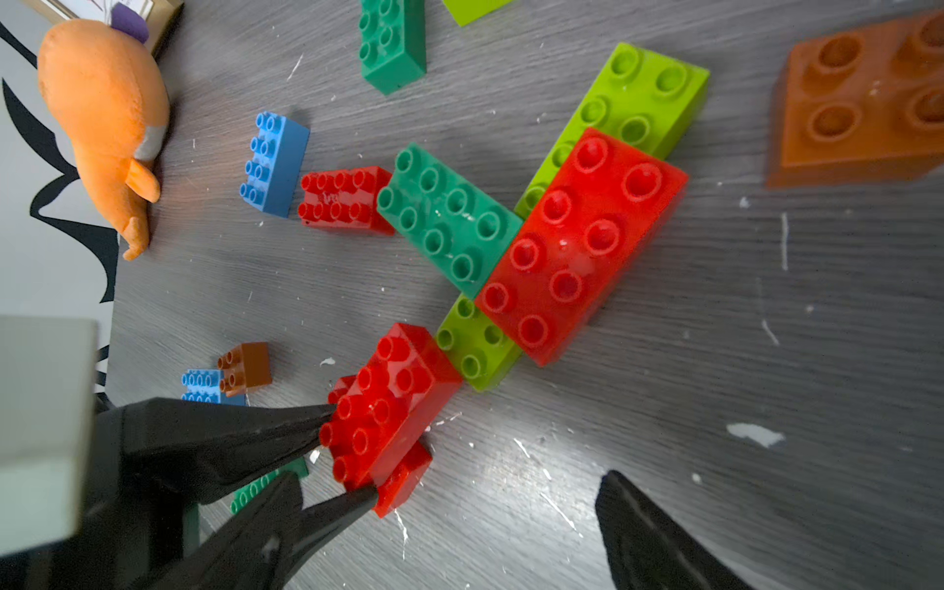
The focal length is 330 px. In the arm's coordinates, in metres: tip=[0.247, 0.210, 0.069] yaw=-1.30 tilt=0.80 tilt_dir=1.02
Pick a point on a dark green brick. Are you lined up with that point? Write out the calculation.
Dark green brick: at (450, 215)
Going straight down, the gripper lands at: (535, 434)
Gap right in the picture ≈ -0.018 m
Gap up in the picture ≈ 0.084 m
Picture right, in the arm's axes = (cos(yaw), sin(yaw)) = (cos(-1.30), sin(-1.30)) = (0.267, -0.964)
Picture up, in the arm's axes = (-sin(yaw), cos(yaw)) = (0.964, 0.267)
Move = gap right · picture right + gap up · picture up = -0.018 · (0.267, -0.964) + 0.084 · (0.964, 0.267) = (0.076, 0.040) m
Target = tip + move = (0.247, 0.210) + (0.076, 0.040) = (0.323, 0.250) m
Distance to move = √(0.076² + 0.040²) = 0.086 m
Lined up (within 0.02 m)? 0.086 ≥ 0.02, so no
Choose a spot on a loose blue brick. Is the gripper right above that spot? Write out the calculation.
Loose blue brick: at (273, 163)
Going straight down, the gripper lands at: (535, 434)
Gap right in the picture ≈ -0.181 m
Gap up in the picture ≈ 0.151 m
Picture right, in the arm's axes = (cos(yaw), sin(yaw)) = (cos(-1.30), sin(-1.30)) = (0.267, -0.964)
Picture up, in the arm's axes = (-sin(yaw), cos(yaw)) = (0.964, 0.267)
Move = gap right · picture right + gap up · picture up = -0.181 · (0.267, -0.964) + 0.151 · (0.964, 0.267) = (0.097, 0.215) m
Target = tip + move = (0.247, 0.210) + (0.097, 0.215) = (0.344, 0.425) m
Distance to move = √(0.097² + 0.215²) = 0.236 m
Lined up (within 0.02 m)? 0.236 ≥ 0.02, so no
